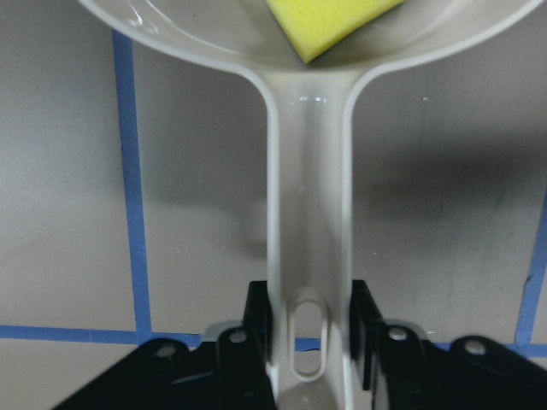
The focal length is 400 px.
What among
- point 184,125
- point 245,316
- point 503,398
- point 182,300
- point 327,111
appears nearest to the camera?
point 503,398

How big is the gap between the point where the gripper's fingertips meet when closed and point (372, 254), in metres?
0.088

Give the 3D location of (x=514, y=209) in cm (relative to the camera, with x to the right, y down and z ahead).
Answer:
(13.3, 0.3, 22.7)

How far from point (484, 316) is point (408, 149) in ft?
0.381

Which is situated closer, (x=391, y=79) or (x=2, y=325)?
(x=391, y=79)

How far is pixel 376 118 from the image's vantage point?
21.5 centimetres

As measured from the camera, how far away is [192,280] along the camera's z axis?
243 mm

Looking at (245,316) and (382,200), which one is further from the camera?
(382,200)

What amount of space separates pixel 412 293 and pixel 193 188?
14.5cm

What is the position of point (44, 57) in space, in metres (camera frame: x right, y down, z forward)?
(-0.124, -0.078, 0.210)

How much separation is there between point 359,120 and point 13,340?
10.10 inches

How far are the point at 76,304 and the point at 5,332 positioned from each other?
53mm

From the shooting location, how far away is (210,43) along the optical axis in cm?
18.8

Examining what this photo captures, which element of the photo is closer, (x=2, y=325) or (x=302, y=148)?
(x=302, y=148)

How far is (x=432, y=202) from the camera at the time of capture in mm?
227

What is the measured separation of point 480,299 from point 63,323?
26.0 centimetres

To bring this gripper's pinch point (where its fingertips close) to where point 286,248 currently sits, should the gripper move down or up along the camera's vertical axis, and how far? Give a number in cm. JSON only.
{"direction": "up", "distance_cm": 2.3}

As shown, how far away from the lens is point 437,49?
15.9cm

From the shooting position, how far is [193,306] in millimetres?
247

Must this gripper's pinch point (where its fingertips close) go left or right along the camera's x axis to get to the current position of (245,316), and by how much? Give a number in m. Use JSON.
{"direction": "left", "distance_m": 0.022}

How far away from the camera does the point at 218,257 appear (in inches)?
9.38

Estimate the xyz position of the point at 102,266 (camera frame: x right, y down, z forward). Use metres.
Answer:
(-0.108, 0.037, 0.241)

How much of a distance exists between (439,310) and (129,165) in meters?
0.203

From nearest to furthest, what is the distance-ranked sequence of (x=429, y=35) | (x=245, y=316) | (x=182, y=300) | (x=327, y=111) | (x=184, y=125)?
(x=245, y=316) < (x=327, y=111) < (x=429, y=35) < (x=184, y=125) < (x=182, y=300)

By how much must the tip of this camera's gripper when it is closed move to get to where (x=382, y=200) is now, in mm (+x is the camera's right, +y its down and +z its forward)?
(46, -41, 67)

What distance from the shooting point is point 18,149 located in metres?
0.223

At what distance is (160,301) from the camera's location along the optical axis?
24.7 cm
